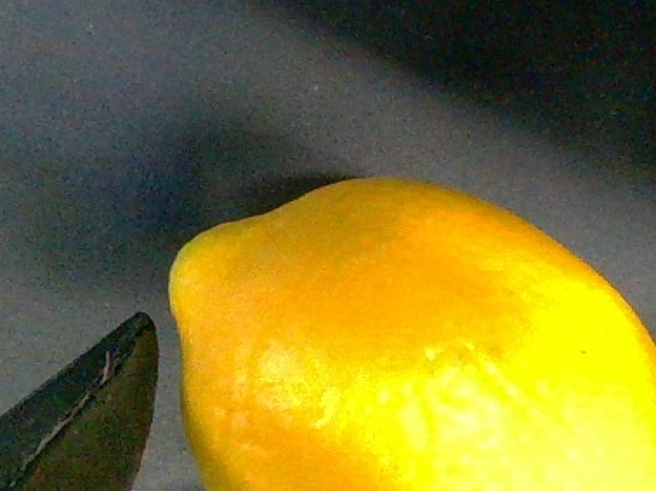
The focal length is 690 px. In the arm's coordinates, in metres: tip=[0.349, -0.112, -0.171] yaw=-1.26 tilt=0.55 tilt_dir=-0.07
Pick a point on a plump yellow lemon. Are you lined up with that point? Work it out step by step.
Plump yellow lemon: pixel (436, 372)
Spot straight below the gripper: (438, 343)
Error right in the picture ≈ -0.008 m
Error up in the picture ≈ 0.002 m
Picture right, in the arm's axes = (cos(yaw), sin(yaw)) = (cos(-1.26), sin(-1.26)) = (0.306, -0.952)
Picture up, in the arm's axes = (-sin(yaw), cos(yaw)) = (0.952, 0.306)
Move = error right * picture right + error up * picture up = -0.008 * (0.306, -0.952) + 0.002 * (0.952, 0.306) = (-0.001, 0.008) m
New position = tip + move = (0.349, -0.112) + (-0.001, 0.008) = (0.348, -0.104) m
Length of the move = sqrt((-0.001)^2 + 0.008^2) = 0.008 m
Lined up (within 0.02 m)? 0.008 < 0.02, so yes
